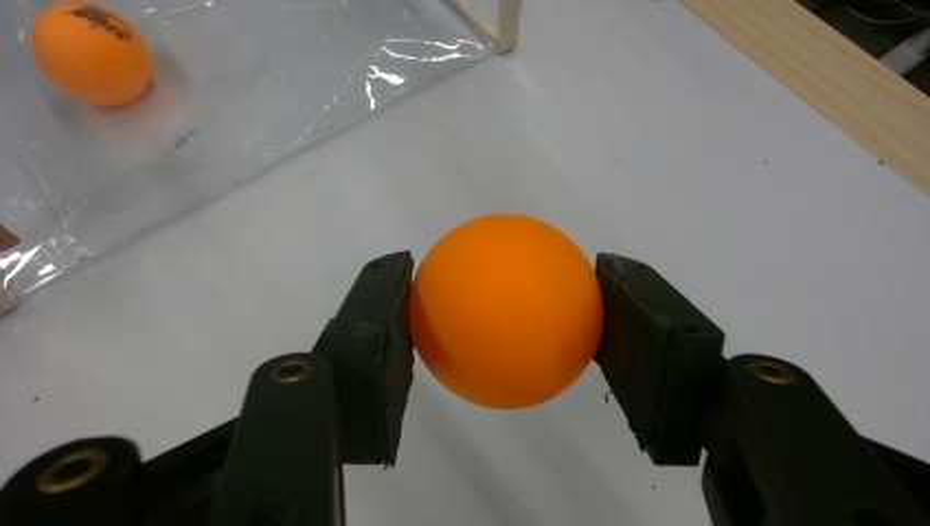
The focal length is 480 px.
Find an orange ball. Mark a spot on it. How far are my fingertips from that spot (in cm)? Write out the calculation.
Where the fingertips would meet: pixel (501, 290), depth ≈ 11.2 cm
Orange ball: pixel (505, 310), depth ≈ 7.8 cm
Ahead = object depth − fingertip depth = 7.8 − 11.2 = -3.4 cm
Right of the fingertips ≈ -0.2 cm
Down from the fingertips ≈ 0.1 cm
Straight-line distance = √(ahead² + right² + down²) = √((-3.4)² + (-0.2)² + 0.1²) = 3.4 cm
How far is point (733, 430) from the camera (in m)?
0.063
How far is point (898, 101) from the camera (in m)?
0.280
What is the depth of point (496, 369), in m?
0.079
